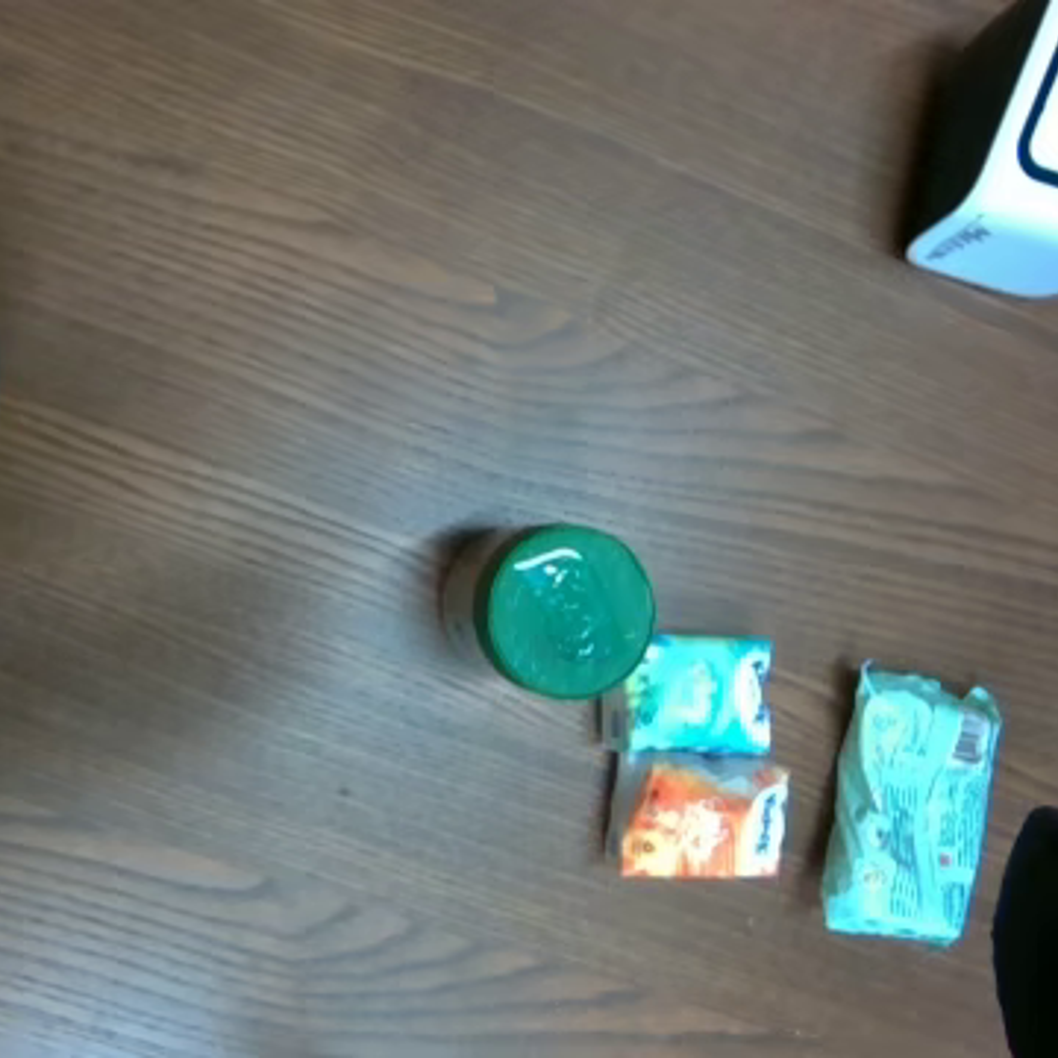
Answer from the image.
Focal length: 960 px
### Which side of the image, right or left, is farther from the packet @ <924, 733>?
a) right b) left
b)

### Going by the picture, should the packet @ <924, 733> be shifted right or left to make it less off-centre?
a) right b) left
b)

